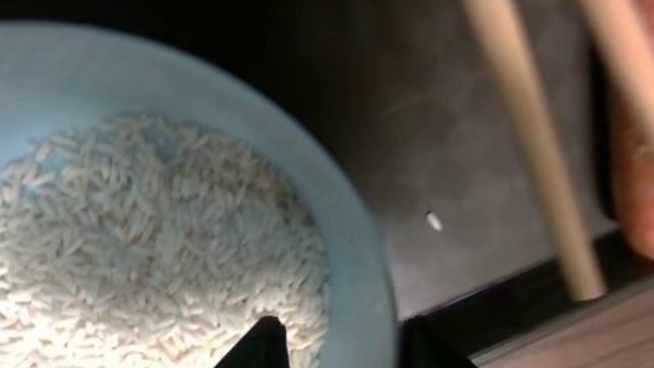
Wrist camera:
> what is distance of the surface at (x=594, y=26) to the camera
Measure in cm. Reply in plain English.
Approximately 6.4 centimetres.
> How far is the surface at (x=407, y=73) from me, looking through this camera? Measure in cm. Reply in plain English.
The surface at (x=407, y=73) sits about 12.3 centimetres away.
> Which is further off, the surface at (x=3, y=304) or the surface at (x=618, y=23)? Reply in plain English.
The surface at (x=3, y=304) is farther.
